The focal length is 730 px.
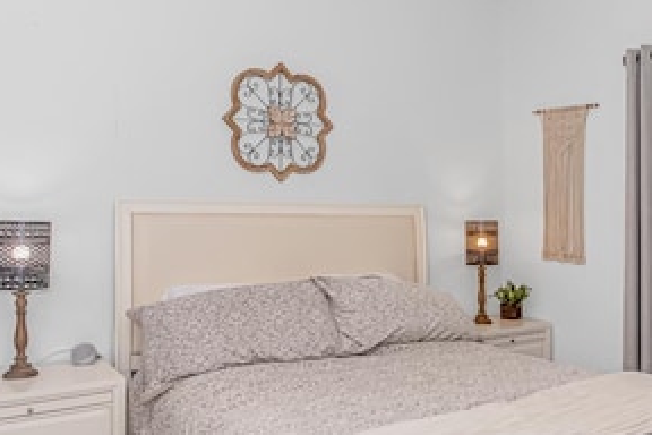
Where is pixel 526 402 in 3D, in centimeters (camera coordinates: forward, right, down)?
(228, 65, 59)

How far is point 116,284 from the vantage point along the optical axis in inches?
131

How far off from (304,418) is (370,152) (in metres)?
2.07

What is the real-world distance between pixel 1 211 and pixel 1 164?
0.19m

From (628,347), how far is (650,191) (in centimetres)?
80

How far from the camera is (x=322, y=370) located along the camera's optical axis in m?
2.84

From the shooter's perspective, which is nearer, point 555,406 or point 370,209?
point 555,406

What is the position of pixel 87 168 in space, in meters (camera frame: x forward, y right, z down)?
(3.30, -1.01, -0.21)

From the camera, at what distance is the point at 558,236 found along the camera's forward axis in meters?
4.05

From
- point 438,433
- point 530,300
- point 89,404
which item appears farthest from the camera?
point 530,300

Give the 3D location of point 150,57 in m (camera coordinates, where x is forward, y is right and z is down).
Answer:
(3.44, -0.78, -0.73)

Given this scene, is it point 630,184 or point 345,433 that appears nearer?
point 345,433

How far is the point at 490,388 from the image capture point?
98.6 inches

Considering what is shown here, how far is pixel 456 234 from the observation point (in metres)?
4.33

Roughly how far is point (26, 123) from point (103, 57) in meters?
0.43

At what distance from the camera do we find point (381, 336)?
320 centimetres

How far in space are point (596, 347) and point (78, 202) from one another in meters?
2.69

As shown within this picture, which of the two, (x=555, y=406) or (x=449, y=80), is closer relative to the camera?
(x=555, y=406)

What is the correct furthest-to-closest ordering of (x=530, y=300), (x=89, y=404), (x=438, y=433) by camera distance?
1. (x=530, y=300)
2. (x=89, y=404)
3. (x=438, y=433)

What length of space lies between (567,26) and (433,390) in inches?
97.7

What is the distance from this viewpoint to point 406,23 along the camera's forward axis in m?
4.15

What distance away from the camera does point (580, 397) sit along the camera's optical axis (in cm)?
229

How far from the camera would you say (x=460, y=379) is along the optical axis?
2.65 m
